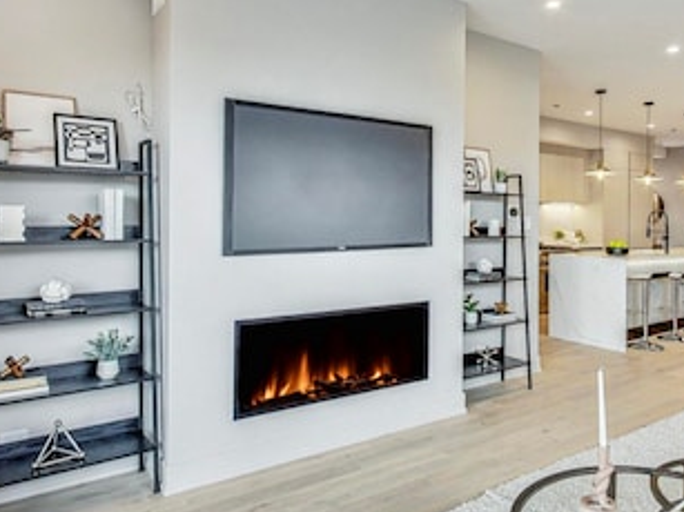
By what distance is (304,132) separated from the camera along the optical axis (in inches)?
132

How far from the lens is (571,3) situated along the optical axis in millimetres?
3982

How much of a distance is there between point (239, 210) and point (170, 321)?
66 centimetres

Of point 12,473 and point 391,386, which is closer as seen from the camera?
point 12,473

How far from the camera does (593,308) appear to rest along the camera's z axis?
20.2 feet

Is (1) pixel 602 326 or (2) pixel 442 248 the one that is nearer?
(2) pixel 442 248

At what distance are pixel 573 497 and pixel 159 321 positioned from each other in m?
2.14

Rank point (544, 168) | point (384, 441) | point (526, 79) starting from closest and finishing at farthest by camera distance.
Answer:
point (384, 441), point (526, 79), point (544, 168)

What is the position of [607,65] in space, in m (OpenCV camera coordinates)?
(2.62, -1.88, 5.49)

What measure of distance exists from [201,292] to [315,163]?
37.5 inches

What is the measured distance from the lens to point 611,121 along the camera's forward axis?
835cm

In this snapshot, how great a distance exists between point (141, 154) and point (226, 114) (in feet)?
1.64

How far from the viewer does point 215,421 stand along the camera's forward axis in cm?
322

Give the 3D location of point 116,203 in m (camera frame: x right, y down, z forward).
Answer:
(-1.12, -0.28, 3.11)

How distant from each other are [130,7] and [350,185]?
1546 mm

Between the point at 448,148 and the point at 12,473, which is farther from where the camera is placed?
the point at 448,148

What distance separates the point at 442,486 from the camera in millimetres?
3068

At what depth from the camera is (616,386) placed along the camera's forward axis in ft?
15.3

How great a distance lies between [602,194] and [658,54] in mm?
4475

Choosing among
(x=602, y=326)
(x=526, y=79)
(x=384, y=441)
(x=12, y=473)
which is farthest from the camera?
(x=602, y=326)

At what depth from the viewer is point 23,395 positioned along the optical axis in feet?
9.36

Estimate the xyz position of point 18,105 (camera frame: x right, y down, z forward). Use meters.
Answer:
(-1.55, -0.74, 3.00)

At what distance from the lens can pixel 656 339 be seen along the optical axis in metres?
6.29
